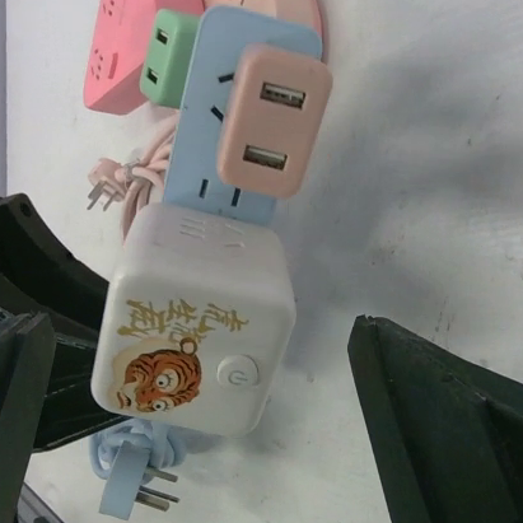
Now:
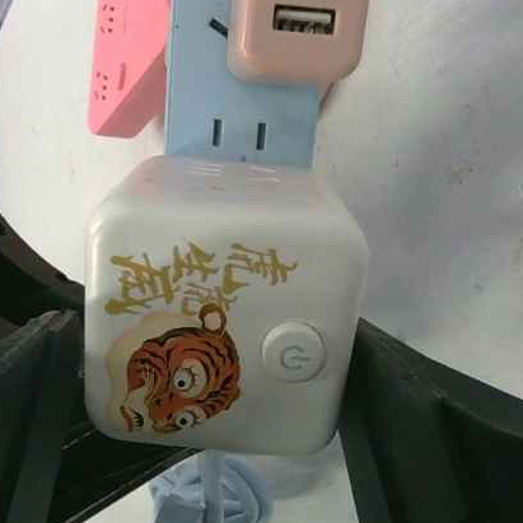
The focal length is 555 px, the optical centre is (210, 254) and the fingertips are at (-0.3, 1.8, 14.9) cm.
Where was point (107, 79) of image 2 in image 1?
[102, 61]
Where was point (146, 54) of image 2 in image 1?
[135, 55]
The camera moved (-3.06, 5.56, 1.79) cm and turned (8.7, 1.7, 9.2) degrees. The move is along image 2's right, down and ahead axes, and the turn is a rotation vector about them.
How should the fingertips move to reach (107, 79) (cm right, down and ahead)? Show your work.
Match in image 1: (102, 61)
Lens distortion: small
Without the rotation = (102, 61) rotated by (-8.7, -1.7, -9.2) degrees = (67, 170)
Disparity in y = 170 − 79 = 91 px
Pixels from centre = 170 − 254 = -84 px
Depth = (focal length × move down − pixels from centre × move ahead) / disparity = (555 × 5.56 − (-84) × 1.79) / 91 = (3085.8 − (-150.36)) / 91 = 3236.16 / 91 = 35.6 cm
Right of the camera = (x − centre x) × depth / focal length = (107 − 210) × 35.6 / 555 = -6.6 cm
Down from the camera = (y − centre y) × depth / focal length = (79 − 254) × 35.6 / 555 = -11.2 cm
Offset = (right, down, depth) − fingertips = (-6.6, -11.2, 35.6) − (-0.3, 1.8, 14.9) = (-6.3, -13.0, 20.7) cm
Between the fingers? no
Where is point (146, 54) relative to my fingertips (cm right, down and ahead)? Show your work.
Match in image 1: (135, 55)
Lens distortion: small
Without the rotation = (135, 55) rotated by (-8.7, -1.7, -9.2) degrees = (98, 160)
Disparity in y = 160 − 54 = 106 px
Pixels from centre = 160 − 254 = -94 px
Depth = (focal length × move down − pixels from centre × move ahead) / disparity = (555 × 5.56 − (-94) × 1.79) / 106 = (3085.8 − (-168.26)) / 106 = 3254.06 / 106 = 30.7 cm
Right of the camera = (x − centre x) × depth / focal length = (146 − 210) × 30.7 / 555 = -3.5 cm
Down from the camera = (y − centre y) × depth / focal length = (54 − 254) × 30.7 / 555 = -11.1 cm
Offset = (right, down, depth) − fingertips = (-3.5, -11.1, 30.7) − (-0.3, 1.8, 14.9) = (-3.2, -12.9, 15.8) cm
Between the fingers? no
